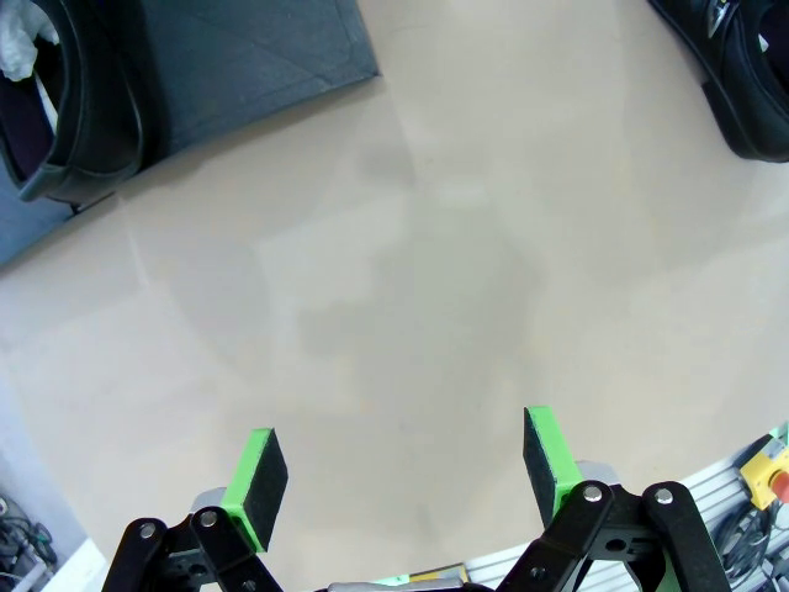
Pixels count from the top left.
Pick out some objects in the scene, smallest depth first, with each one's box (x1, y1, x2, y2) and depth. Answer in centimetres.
- black leather shoe: [17, 0, 154, 206]; 17.1 cm
- black cable: [714, 502, 780, 590]; 48.7 cm

